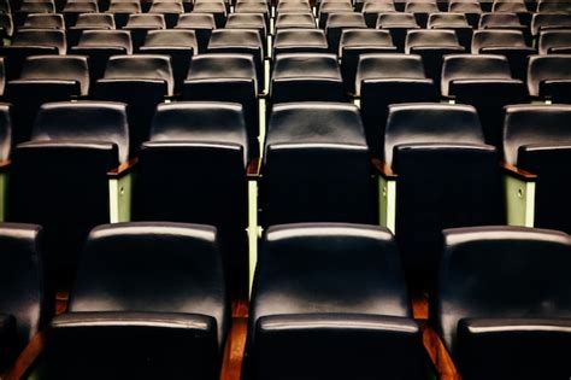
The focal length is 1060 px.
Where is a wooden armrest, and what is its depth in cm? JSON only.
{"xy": [517, 173], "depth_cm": 407.9}
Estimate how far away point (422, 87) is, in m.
5.091
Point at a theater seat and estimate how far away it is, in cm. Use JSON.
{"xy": [70, 176], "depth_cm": 403.9}
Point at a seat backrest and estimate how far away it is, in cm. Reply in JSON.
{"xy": [152, 272], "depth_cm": 324.4}
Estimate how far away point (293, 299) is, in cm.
320.5
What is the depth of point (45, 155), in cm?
402.7
